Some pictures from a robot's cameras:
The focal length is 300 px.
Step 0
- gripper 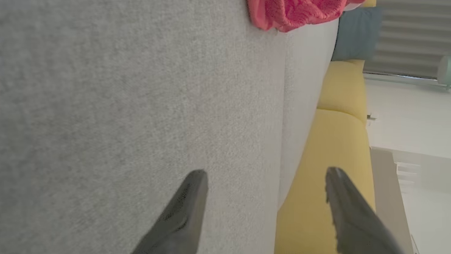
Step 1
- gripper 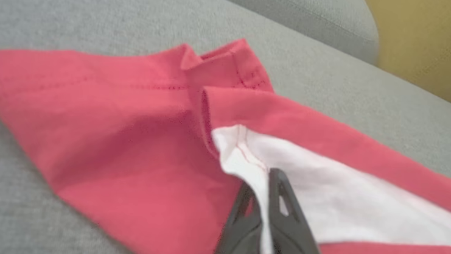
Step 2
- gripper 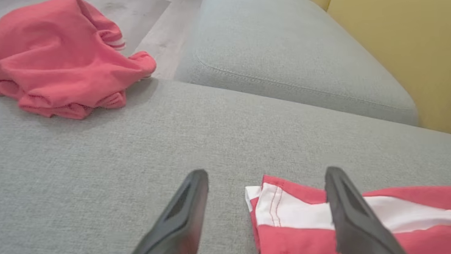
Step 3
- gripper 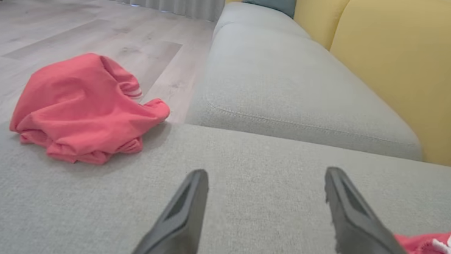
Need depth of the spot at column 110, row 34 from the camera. ~226.8 centimeters
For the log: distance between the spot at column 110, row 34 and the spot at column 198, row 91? ~179.7 centimeters
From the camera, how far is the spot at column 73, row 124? ~33.2 centimeters
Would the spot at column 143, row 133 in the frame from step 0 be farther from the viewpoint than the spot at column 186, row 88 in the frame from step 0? no
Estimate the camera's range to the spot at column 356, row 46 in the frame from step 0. ~261.6 centimeters
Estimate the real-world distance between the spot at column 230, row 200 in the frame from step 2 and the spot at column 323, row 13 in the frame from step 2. ~123.0 centimeters
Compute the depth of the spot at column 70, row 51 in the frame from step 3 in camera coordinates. ~179.7 centimeters
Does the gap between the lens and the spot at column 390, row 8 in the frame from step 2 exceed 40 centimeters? yes
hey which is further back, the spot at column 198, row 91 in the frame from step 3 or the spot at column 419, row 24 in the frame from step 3 the spot at column 419, row 24 in the frame from step 3
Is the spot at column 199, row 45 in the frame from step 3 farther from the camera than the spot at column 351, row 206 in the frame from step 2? yes
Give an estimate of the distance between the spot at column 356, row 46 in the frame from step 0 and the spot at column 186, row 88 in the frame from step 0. ~282.7 centimeters
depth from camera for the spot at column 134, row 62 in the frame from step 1 ~13.1 centimeters
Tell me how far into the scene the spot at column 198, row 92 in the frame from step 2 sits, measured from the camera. ~41.7 centimeters
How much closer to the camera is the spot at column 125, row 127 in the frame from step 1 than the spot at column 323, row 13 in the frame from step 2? 115.3 centimeters
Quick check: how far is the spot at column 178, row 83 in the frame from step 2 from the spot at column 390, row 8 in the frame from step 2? ~84.4 centimeters
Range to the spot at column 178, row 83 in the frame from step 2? ~43.2 centimeters
